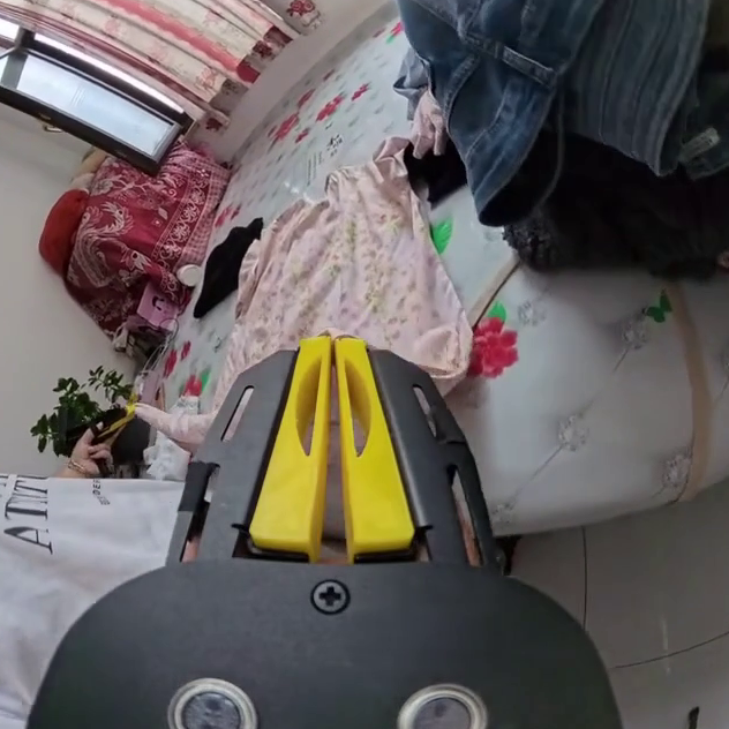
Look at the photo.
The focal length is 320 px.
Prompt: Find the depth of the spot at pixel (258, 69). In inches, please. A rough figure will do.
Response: Approximately 48 in.

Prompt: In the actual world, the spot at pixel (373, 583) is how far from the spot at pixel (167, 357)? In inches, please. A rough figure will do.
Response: Approximately 58 in.

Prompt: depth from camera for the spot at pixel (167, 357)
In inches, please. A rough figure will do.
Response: Approximately 49 in.

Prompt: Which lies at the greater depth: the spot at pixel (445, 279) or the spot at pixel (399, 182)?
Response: The spot at pixel (399, 182).

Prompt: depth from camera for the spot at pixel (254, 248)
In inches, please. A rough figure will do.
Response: Approximately 35 in.

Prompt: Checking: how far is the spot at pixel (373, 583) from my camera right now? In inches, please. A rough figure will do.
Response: Approximately 2 in.

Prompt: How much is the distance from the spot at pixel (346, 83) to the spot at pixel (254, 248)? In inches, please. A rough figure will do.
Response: Approximately 33 in.

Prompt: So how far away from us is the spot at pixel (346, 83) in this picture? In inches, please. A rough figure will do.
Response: Approximately 39 in.

